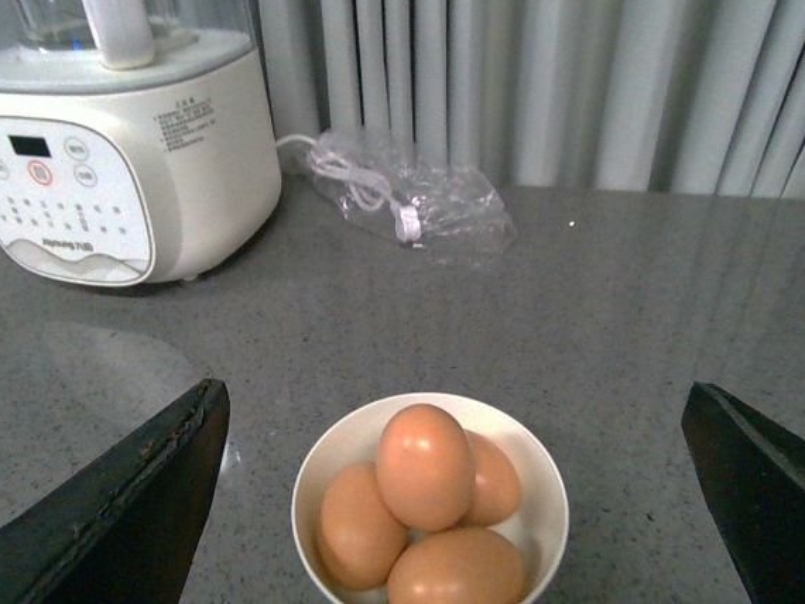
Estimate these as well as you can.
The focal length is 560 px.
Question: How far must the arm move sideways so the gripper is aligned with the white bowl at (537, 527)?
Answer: About 5.3 cm to the right, I think.

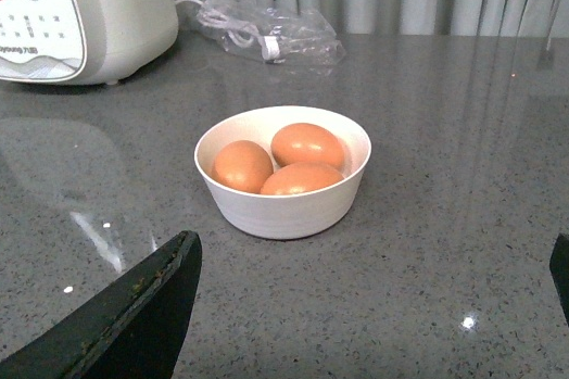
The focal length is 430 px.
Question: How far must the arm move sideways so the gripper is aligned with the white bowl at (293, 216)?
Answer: About 3.3 cm to the left, I think.

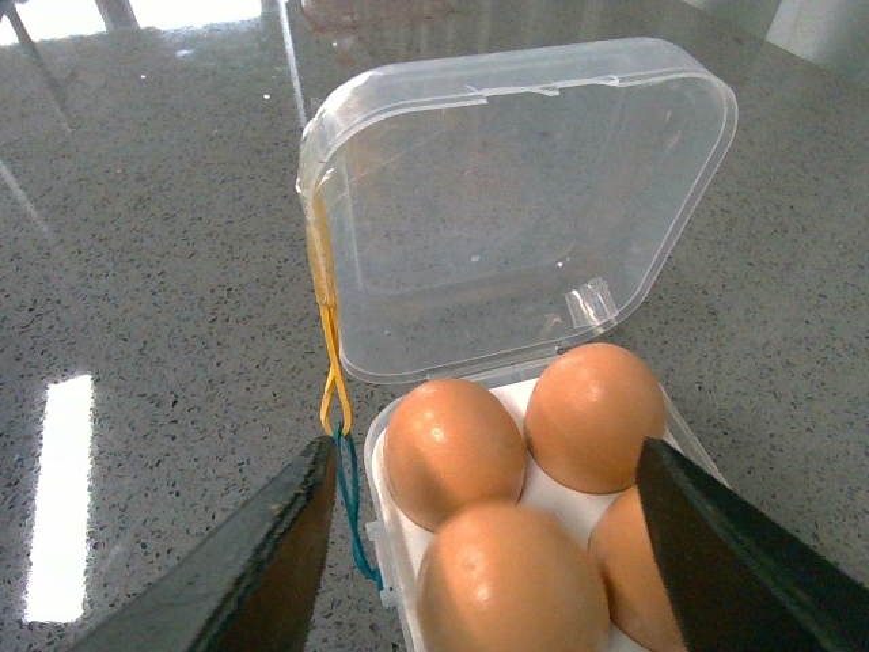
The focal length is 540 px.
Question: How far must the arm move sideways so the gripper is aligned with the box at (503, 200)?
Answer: About 1.0 cm to the right, I think.

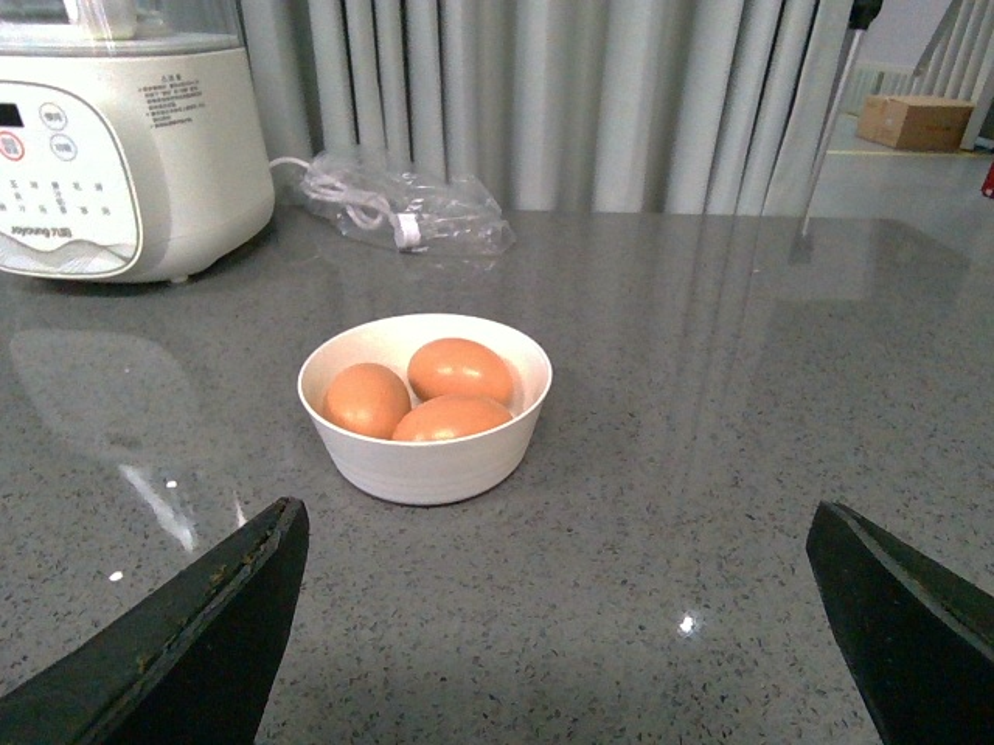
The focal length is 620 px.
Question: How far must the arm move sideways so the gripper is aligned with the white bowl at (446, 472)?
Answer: About 3.0 cm to the left, I think.

